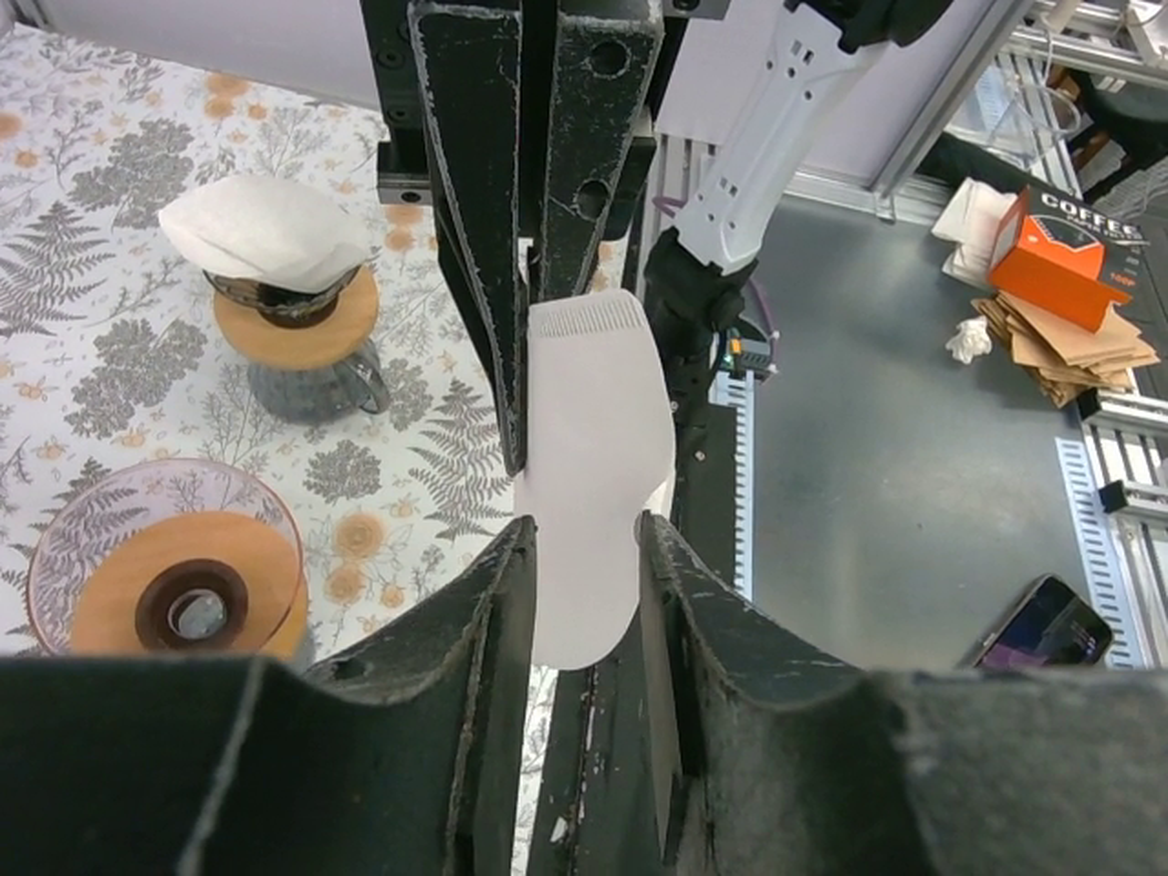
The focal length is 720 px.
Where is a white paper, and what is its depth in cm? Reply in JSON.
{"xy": [265, 216], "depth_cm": 49.1}
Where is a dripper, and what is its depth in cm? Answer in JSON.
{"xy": [176, 583], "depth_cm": 40.8}
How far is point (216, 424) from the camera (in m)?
0.604
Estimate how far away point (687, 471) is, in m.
0.659
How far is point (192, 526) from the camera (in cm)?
42.2
